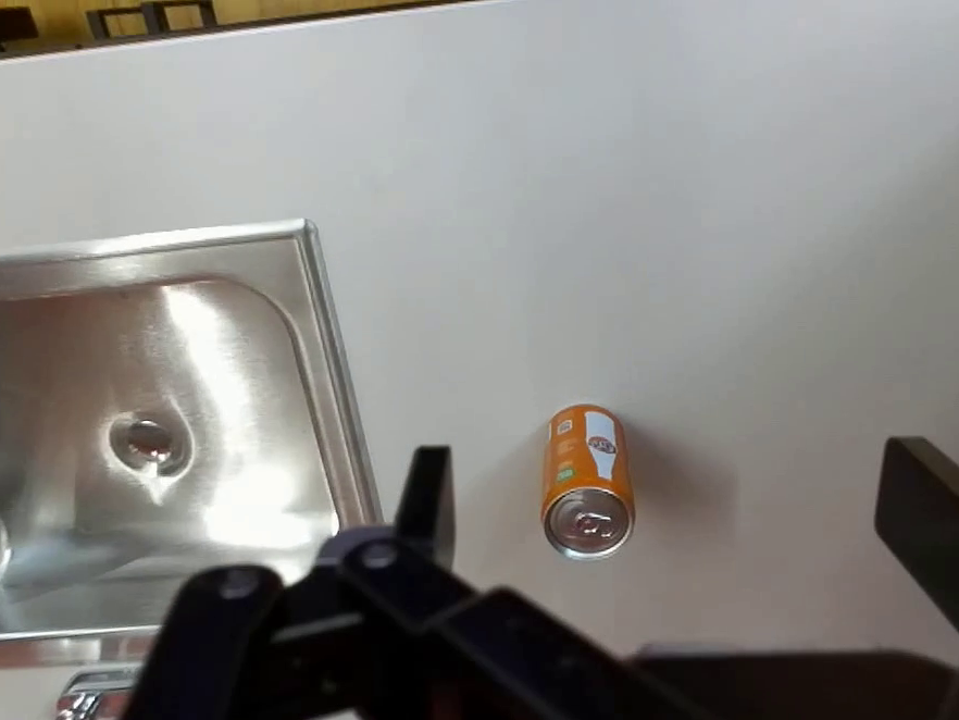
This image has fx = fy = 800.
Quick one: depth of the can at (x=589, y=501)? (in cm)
47.4 centimetres
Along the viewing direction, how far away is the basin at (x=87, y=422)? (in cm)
63.7 centimetres
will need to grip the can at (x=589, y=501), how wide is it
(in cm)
5.3 centimetres
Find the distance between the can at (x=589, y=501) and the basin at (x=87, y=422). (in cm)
42.1 centimetres
